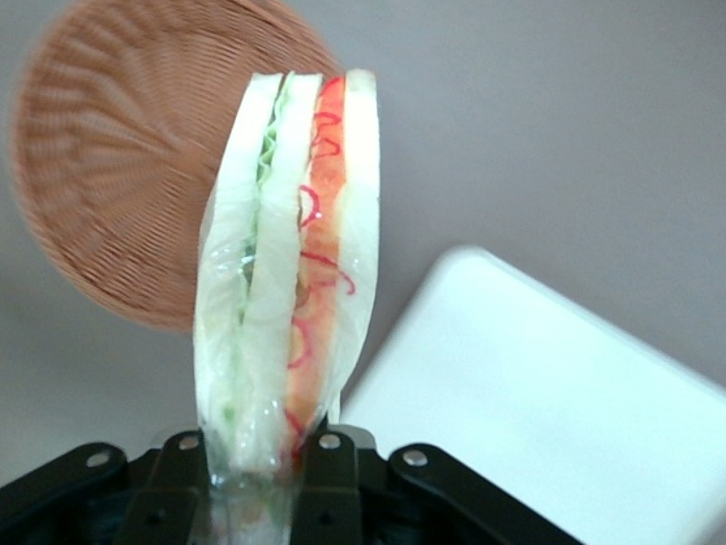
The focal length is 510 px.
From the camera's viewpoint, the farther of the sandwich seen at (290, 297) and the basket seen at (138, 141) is the basket.
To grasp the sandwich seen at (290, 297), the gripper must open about 0.047 meters.
